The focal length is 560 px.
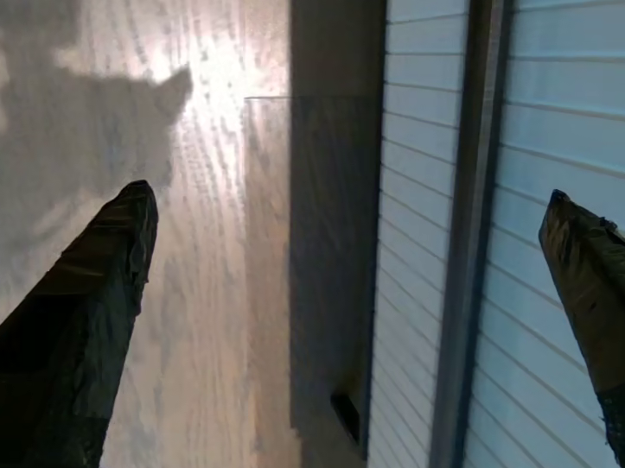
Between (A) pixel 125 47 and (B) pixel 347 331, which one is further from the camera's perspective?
(B) pixel 347 331

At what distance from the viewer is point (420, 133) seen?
374mm

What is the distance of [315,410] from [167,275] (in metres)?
0.235

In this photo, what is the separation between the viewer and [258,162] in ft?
1.782

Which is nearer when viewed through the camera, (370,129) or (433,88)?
(433,88)

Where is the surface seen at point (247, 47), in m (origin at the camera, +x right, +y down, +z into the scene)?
(-0.060, -0.172, 0.514)

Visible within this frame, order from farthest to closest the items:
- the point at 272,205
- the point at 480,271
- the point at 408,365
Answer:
1. the point at 272,205
2. the point at 408,365
3. the point at 480,271

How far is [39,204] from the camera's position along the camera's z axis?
19.50 inches

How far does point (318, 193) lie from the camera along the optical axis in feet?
1.862

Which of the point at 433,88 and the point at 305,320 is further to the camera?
the point at 305,320

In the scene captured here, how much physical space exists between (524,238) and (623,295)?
0.155 meters

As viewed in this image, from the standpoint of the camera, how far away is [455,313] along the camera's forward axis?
0.313 metres

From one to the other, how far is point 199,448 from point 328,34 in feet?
1.481

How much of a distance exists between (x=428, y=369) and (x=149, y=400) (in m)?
0.317

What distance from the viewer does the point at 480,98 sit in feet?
0.889

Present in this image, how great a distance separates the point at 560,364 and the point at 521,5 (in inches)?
6.30

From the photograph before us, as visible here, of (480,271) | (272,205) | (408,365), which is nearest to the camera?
(480,271)

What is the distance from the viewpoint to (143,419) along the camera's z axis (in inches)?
22.59

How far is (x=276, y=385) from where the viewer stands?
0.610 meters

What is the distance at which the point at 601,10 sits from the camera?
0.206 metres

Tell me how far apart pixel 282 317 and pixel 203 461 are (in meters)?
0.186

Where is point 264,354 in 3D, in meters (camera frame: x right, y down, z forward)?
(-0.052, 0.129, 0.595)

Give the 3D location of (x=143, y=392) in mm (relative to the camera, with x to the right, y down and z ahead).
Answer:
(-173, 163, 565)
